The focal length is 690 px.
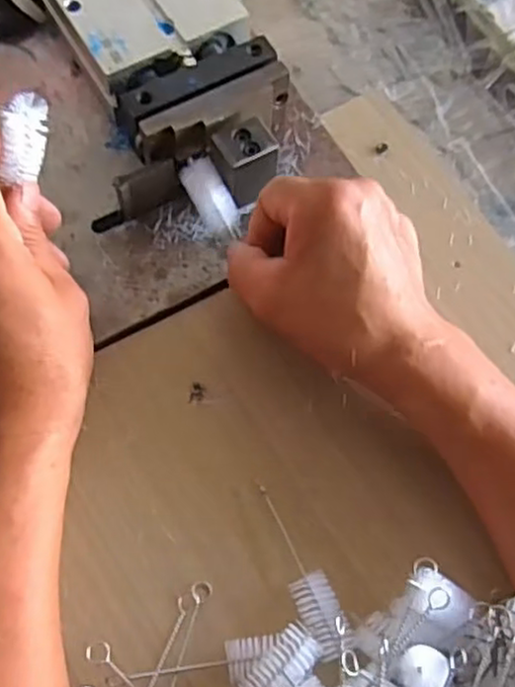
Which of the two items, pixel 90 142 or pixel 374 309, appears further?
pixel 90 142

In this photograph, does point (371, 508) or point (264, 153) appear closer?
point (371, 508)

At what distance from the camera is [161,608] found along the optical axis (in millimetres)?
336

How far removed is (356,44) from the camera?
0.517 m

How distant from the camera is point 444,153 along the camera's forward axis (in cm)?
47.1

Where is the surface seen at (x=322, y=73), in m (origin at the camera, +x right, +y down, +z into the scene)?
(0.045, -0.181, 0.506)

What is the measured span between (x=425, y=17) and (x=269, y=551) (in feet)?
1.289

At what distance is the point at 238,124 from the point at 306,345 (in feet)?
0.485

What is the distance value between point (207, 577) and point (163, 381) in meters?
0.113

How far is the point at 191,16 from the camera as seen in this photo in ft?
1.477

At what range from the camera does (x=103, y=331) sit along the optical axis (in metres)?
0.397

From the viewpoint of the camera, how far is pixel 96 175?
0.447 m

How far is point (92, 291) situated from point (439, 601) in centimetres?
25.4

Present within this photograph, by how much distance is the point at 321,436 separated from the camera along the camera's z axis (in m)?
0.377

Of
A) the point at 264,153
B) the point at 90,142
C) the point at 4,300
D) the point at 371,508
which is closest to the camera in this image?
the point at 4,300

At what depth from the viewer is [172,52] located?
17.34 inches

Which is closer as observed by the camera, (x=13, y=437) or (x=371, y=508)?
(x=13, y=437)

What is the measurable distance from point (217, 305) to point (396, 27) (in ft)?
0.855

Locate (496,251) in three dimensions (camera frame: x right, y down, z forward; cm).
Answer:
(14.7, -5.3, 43.4)

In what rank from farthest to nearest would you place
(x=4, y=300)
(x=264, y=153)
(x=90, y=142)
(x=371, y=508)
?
1. (x=90, y=142)
2. (x=264, y=153)
3. (x=371, y=508)
4. (x=4, y=300)

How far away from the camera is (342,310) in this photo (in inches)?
13.02

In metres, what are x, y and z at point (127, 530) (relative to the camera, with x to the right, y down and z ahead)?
(-0.069, 0.100, 0.352)

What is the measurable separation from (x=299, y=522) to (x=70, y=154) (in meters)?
0.271
